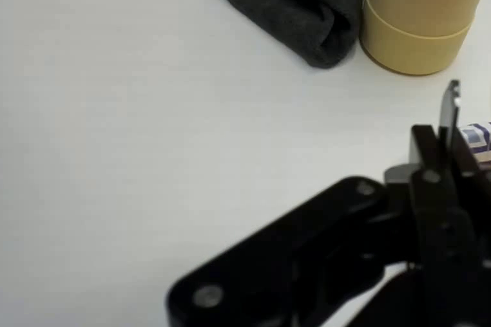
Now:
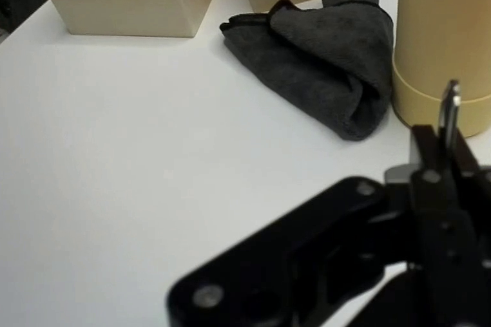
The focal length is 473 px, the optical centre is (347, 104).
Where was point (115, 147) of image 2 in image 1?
[76, 52]
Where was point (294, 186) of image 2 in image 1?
[262, 105]
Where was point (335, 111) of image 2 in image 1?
[306, 37]
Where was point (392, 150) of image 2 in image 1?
[358, 79]
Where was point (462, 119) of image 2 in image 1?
[426, 56]
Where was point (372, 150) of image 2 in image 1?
[339, 78]
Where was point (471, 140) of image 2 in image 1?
[430, 78]
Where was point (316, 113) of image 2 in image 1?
[286, 39]
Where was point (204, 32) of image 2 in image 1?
out of view
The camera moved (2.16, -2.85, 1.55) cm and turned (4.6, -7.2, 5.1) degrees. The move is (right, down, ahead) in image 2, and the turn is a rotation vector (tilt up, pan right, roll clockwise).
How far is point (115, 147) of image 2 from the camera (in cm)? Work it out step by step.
Match in image 1: (76, 52)
Lens distortion: small
Corrected for the turn = (76, 52) rotated by (-4.6, 7.2, -5.1) degrees = (149, 112)
Shift in y = 112 - 147 = -35 px
Pixels from centre = 112 - 104 = 8 px
Depth = (focal length * move down - pixels from centre * move ahead) / shift = (473 * (-2.85) - 8 * 1.55) / (-35) = (-1348.05 - 12.4) / (-35) = -1360.45 / (-35) = 38.9 cm
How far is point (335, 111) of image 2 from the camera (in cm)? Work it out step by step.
Match in image 1: (306, 37)
Lens distortion: small
Corrected for the turn = (306, 37) rotated by (-4.6, 7.2, -5.1) degrees = (362, 77)
Shift in y = 77 - 111 = -34 px
Pixels from centre = 77 - 104 = -27 px
Depth = (focal length * move down - pixels from centre * move ahead) / shift = (473 * (-2.85) - (-27) * 1.55) / (-34) = (-1348.05 - (-41.85)) / (-34) = -1306.2 / (-34) = 38.4 cm
